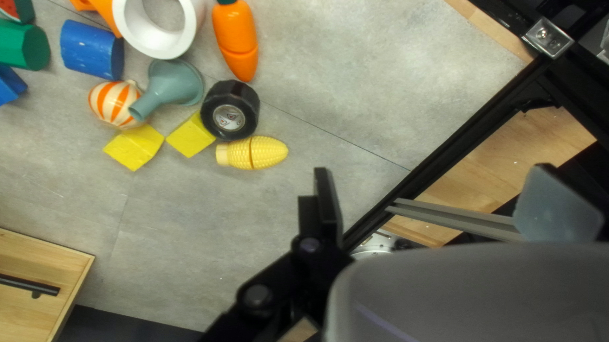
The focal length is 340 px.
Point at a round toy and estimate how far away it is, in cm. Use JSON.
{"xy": [112, 105], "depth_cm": 30.9}
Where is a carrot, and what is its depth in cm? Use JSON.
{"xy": [238, 38], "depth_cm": 27.9}
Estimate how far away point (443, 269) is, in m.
0.077
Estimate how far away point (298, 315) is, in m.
0.104
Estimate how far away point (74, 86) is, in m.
0.348
